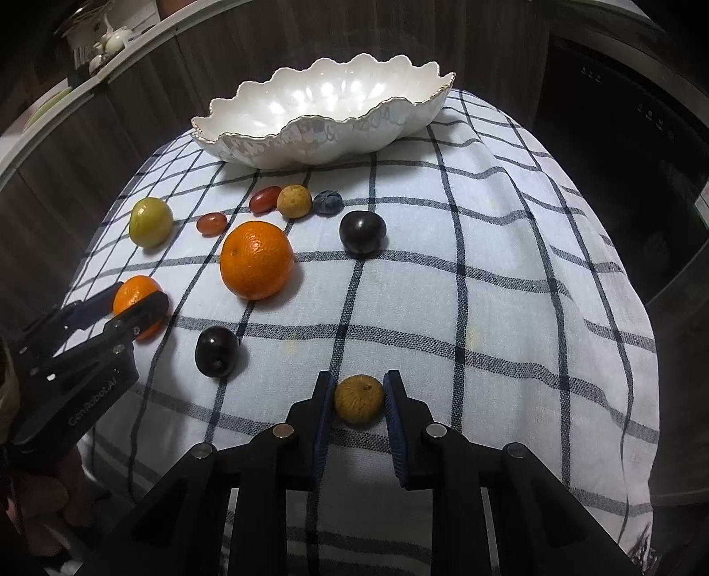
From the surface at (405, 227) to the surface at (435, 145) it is 4.8 inches.
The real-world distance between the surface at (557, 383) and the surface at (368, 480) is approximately 3.9 inches.
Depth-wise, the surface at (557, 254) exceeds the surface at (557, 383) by 1.7 inches.
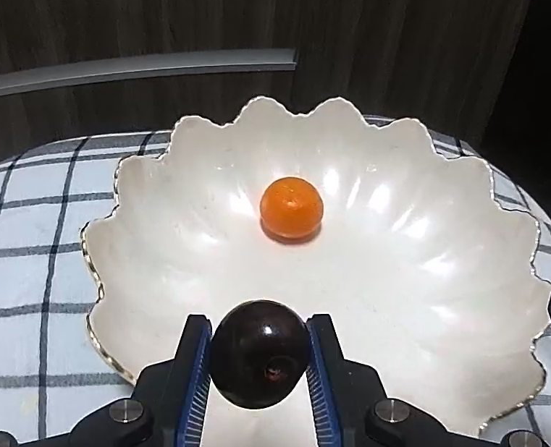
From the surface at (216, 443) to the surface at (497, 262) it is 8.5 inches.
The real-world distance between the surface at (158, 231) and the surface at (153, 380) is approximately 8.3 inches.
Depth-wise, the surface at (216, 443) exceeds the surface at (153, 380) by 3.9 inches.
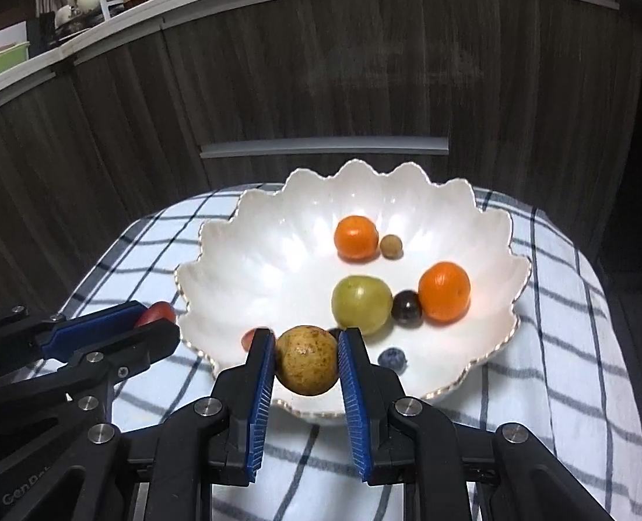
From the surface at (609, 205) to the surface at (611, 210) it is 0.5 inches.
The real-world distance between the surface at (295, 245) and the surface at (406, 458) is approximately 12.5 inches.
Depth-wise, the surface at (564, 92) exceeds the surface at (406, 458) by 17.5 inches.
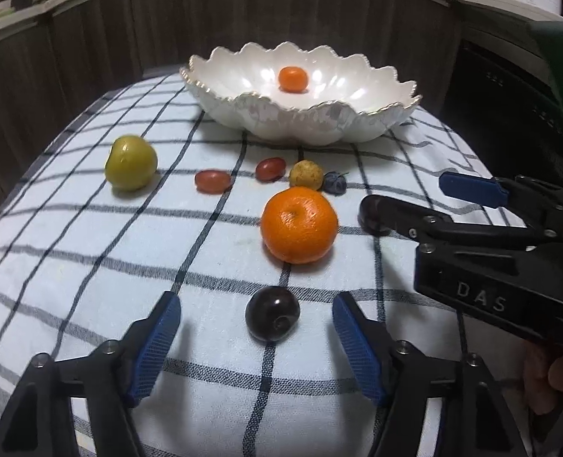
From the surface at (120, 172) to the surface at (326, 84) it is 12.9 inches.
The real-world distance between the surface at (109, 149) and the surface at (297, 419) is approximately 12.1 inches.
